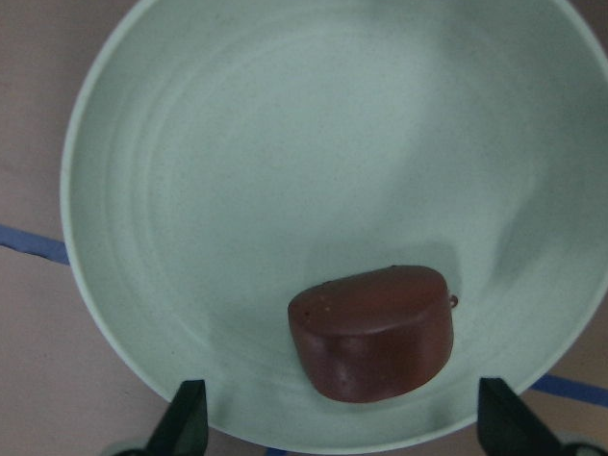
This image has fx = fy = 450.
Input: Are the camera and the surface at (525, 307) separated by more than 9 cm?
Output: yes
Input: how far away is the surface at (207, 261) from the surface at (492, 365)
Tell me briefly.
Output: Around 12.6 cm.
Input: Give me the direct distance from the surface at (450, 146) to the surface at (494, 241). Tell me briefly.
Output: 4.5 cm or so.
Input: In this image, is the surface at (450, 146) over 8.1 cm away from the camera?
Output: yes
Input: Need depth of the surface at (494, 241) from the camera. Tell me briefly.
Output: Close to 18.1 cm.
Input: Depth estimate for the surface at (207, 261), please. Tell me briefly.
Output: Around 18.3 cm.
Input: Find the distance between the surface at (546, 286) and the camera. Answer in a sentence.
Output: It's about 17.5 cm away.
